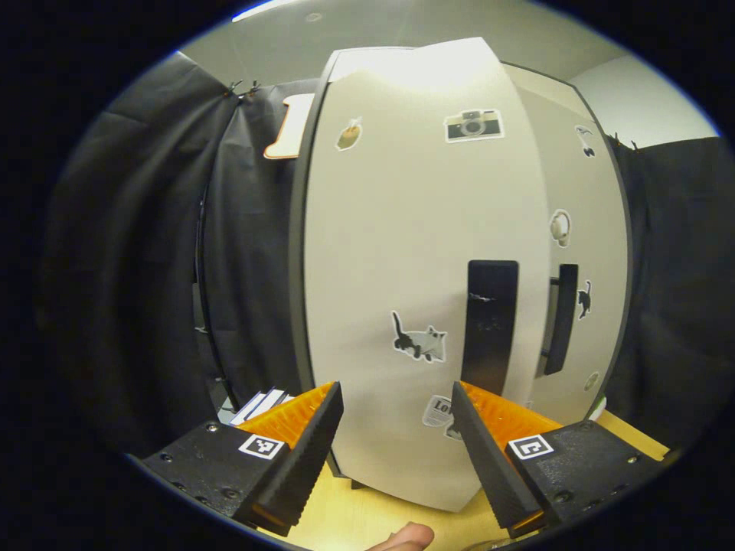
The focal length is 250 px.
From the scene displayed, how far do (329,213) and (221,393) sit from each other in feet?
2.82

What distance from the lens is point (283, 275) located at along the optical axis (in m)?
0.70

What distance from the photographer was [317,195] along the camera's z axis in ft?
0.92

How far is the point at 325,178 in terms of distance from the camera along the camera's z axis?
272 millimetres

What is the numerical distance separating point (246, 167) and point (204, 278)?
16.74 inches

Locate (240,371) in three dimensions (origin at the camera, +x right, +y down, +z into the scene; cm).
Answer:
(-44.1, 35.8, 68.6)

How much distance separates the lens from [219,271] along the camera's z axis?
66.8 cm

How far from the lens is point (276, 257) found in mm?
699

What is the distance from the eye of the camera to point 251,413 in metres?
0.41

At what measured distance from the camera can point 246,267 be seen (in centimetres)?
69.4

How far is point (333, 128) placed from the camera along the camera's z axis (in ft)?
0.88

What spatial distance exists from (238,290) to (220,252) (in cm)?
14.8

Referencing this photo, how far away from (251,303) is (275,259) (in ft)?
0.58

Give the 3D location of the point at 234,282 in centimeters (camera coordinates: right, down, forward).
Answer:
(-41.8, 2.4, 68.7)

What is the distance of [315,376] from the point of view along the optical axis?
0.954ft

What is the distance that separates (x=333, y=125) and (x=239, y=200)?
1.786ft

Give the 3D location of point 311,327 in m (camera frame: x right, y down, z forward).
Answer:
(-0.069, 0.071, 0.287)

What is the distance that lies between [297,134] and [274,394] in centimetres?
84.0
